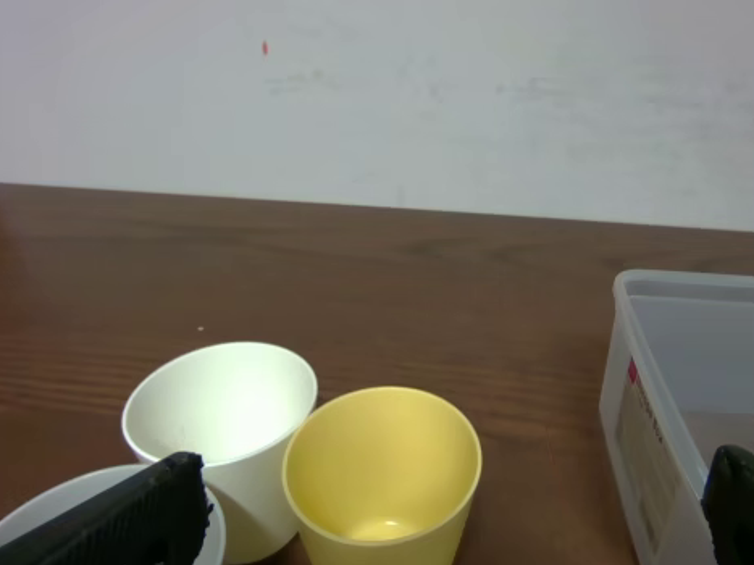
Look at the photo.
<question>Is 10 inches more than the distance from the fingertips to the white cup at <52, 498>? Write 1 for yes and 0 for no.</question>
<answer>1</answer>
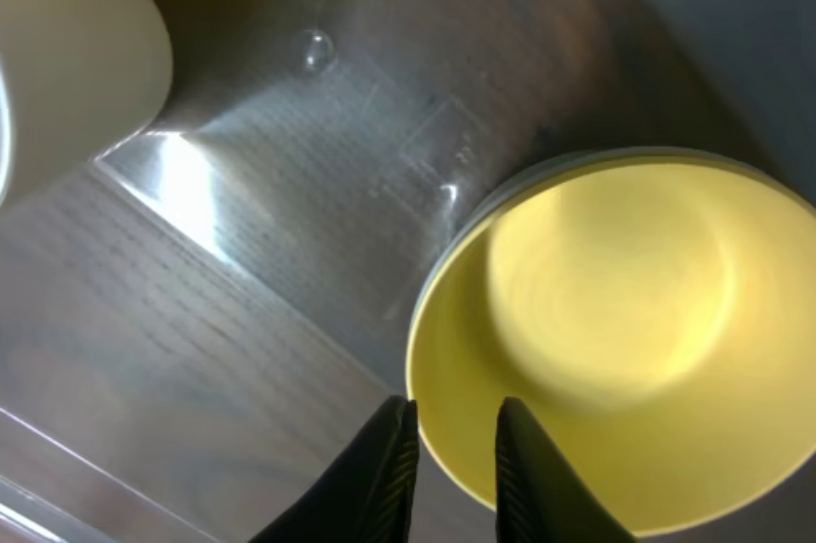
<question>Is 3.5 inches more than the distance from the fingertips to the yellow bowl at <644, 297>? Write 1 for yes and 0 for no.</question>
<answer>0</answer>
